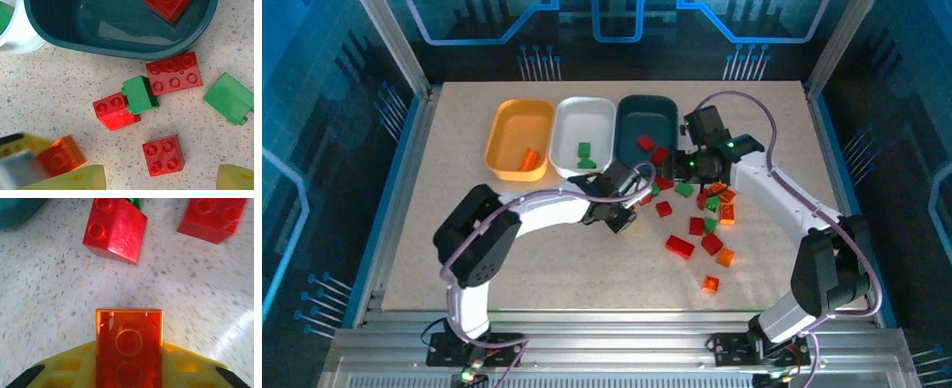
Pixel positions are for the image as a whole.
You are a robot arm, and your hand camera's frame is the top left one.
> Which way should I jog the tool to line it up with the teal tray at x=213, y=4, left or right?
I'd say right.
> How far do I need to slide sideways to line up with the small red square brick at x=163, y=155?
Approximately 0.4 cm to the right.
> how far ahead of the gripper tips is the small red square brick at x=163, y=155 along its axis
Something like 9.7 cm.
